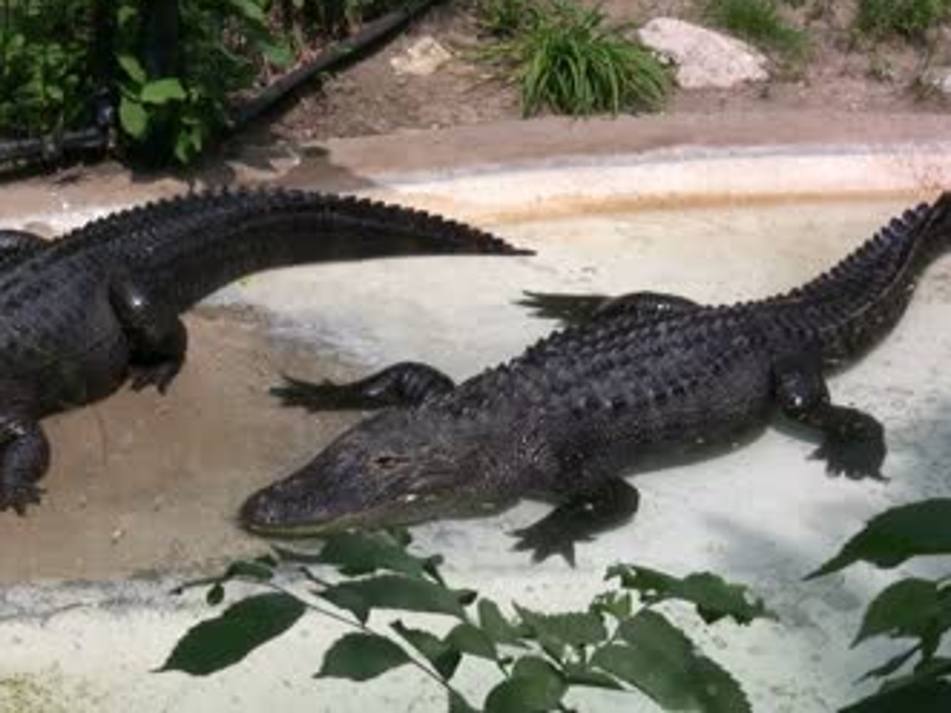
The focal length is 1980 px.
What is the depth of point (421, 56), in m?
7.60
